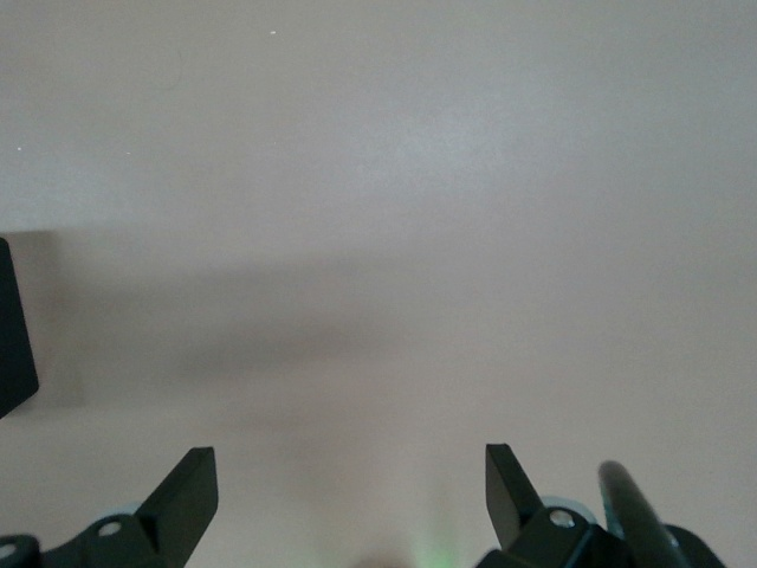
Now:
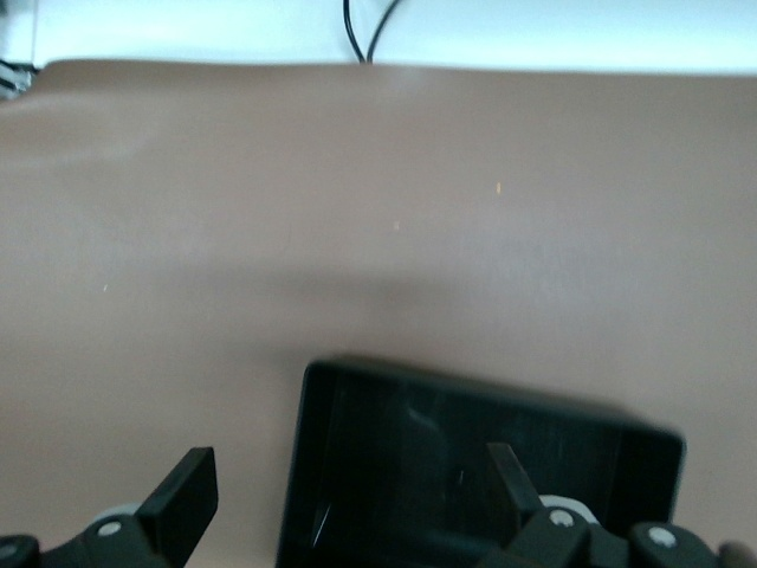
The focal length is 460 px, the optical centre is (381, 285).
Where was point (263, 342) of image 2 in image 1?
[186, 160]
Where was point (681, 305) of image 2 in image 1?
[515, 47]
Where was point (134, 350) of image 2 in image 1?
[70, 198]
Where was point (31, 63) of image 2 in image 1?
out of view
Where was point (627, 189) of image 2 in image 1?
out of view
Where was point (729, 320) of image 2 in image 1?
[551, 51]
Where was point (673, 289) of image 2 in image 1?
[507, 34]
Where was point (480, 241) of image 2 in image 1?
[349, 26]
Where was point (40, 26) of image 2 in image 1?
out of view
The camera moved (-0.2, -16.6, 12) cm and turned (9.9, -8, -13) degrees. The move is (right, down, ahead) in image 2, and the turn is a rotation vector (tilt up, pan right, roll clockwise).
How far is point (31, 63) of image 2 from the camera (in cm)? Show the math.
Match in image 1: out of view, so can't triangulate
Depth by eye ~ 56.8 cm
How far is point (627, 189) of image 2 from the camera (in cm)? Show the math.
Match in image 1: out of view, so can't triangulate
Depth by eye ~ 46.1 cm
